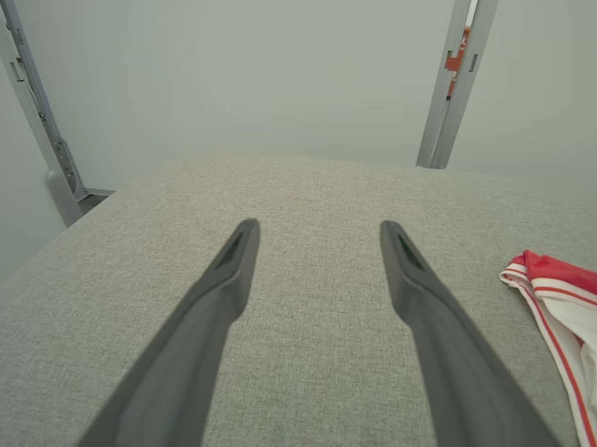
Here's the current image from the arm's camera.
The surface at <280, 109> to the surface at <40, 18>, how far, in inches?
Roughly 24.0 inches.
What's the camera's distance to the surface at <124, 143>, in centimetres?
About 85.4 centimetres.
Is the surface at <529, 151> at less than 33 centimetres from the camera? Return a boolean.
false
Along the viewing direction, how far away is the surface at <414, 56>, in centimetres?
About 61.6 centimetres from the camera.
